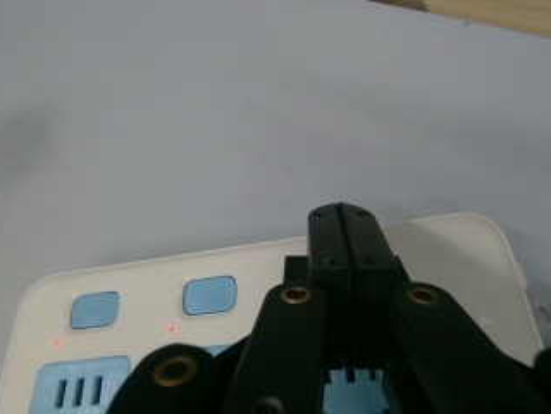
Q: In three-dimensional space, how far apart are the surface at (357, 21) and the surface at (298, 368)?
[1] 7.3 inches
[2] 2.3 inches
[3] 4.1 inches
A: 1
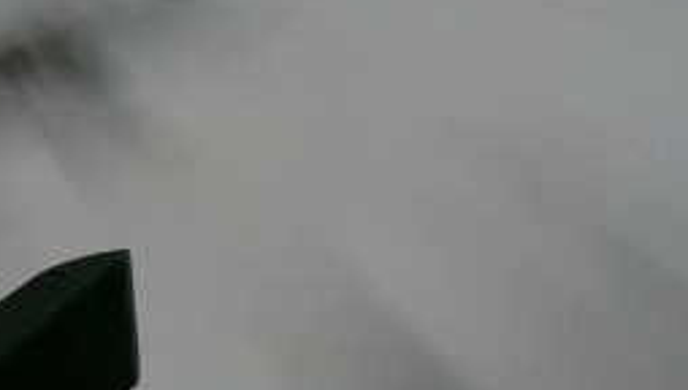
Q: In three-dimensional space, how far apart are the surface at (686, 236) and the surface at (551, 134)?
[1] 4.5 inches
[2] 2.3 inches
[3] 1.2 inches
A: 2
